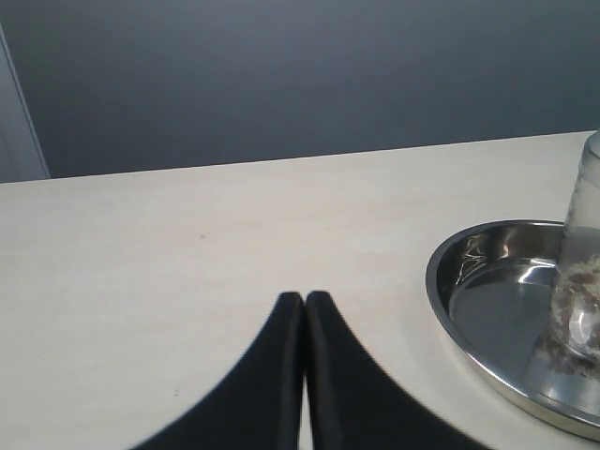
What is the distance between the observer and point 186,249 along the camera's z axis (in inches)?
19.46

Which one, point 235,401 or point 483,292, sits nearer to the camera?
point 235,401

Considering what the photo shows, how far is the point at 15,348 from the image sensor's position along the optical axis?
37.8 cm

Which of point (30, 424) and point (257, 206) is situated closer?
point (30, 424)

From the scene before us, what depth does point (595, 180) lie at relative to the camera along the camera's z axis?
0.291 meters

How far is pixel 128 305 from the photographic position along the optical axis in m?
0.419

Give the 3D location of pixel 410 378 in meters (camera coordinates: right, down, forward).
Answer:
(0.081, 0.127, 0.338)

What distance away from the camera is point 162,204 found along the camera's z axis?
58.5cm

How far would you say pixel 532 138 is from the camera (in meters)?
0.751

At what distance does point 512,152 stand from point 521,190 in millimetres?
136

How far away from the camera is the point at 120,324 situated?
1.302 feet

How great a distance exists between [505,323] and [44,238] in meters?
0.483

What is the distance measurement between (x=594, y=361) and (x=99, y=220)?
51.2cm

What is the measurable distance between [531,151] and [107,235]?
607 mm

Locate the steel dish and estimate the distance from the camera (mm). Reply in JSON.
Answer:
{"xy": [469, 309], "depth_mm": 396}

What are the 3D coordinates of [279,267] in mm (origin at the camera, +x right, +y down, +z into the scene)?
(-19, 63, 461)

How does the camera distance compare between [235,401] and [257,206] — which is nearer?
[235,401]

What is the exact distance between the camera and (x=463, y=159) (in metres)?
0.684
